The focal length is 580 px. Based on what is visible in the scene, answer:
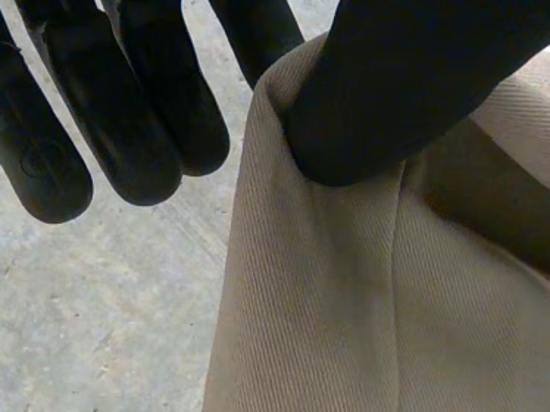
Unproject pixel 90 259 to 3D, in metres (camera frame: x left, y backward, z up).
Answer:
(0.188, -0.573, -0.055)

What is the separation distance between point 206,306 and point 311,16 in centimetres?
38.0

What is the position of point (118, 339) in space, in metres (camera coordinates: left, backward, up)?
(0.160, -0.575, -0.136)

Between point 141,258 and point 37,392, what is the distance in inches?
6.53

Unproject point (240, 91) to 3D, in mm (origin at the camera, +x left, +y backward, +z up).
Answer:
(41, -673, 132)

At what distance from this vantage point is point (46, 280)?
551mm

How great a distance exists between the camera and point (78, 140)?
586 mm

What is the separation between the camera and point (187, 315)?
23.98 inches

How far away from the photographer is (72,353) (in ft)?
1.814

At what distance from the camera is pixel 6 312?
531mm

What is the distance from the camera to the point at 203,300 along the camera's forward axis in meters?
0.620

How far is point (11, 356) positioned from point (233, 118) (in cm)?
34.7

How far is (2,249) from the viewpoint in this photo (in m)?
0.537

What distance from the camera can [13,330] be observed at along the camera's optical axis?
53.2 centimetres

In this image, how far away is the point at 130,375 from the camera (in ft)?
1.884
